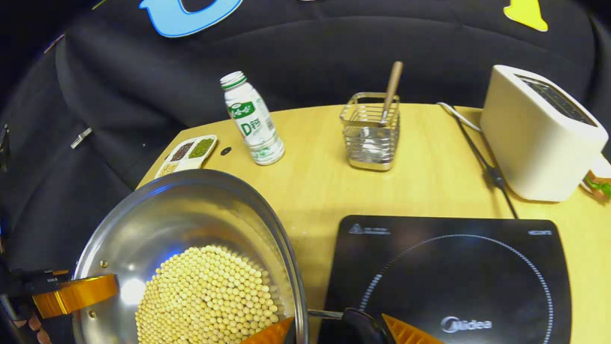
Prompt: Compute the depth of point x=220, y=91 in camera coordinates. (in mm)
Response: 685 mm

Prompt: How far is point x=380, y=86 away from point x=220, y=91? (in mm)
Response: 474 mm

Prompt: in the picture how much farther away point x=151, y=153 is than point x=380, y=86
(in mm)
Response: 147 mm

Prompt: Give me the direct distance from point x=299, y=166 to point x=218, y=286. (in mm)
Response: 300 mm

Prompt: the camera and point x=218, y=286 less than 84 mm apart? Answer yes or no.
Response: no

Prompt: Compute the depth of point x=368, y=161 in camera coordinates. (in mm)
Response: 375 mm

